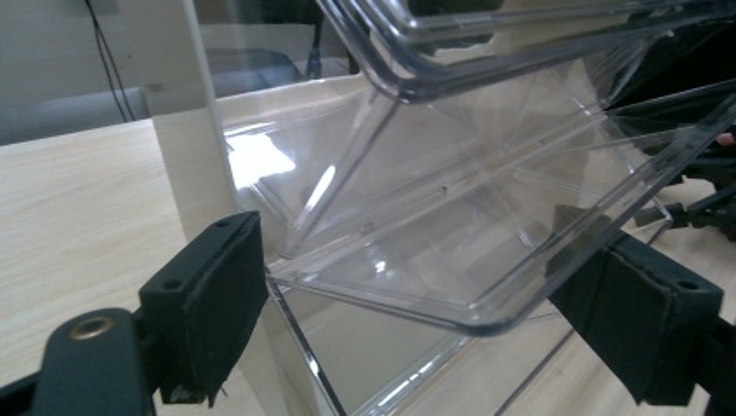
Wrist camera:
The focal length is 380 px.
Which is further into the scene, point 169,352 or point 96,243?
point 96,243
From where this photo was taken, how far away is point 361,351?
0.238 metres
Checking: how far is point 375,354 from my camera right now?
0.237 metres
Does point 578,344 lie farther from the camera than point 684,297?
yep
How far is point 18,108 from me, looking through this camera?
1.335 metres
